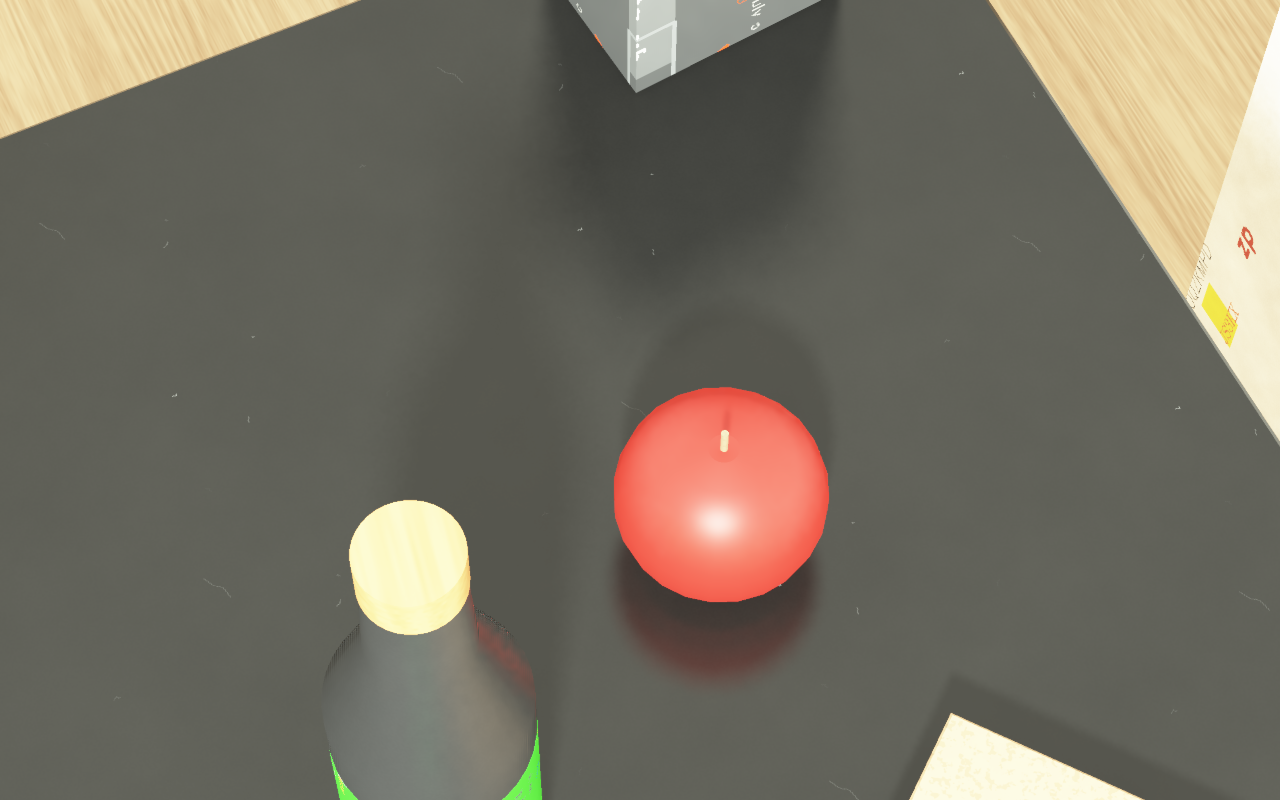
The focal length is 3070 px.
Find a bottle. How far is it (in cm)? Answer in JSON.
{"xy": [426, 674], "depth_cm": 80.8}
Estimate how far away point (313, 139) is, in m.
1.112
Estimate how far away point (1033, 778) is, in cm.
97.2
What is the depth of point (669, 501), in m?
0.978
